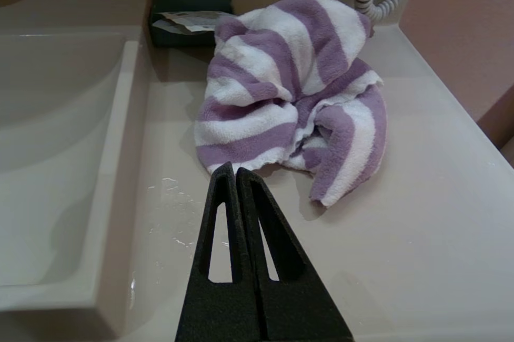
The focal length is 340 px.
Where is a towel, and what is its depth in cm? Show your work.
Pixel: (290, 99)
Opposite edges: (206, 77), (386, 115)
Size in pixels = √((386 - 206)² + (115 - 77)²) = 184 px
Real size ≈ 16.7 cm
Distance from the camera = focal length · real size / size in pixels = 340 · 16.7 / 184 = 30.9 cm
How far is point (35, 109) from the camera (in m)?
0.415
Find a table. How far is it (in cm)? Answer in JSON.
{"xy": [427, 220], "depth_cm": 28.0}
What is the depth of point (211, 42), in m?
0.421
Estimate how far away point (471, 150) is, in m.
0.324
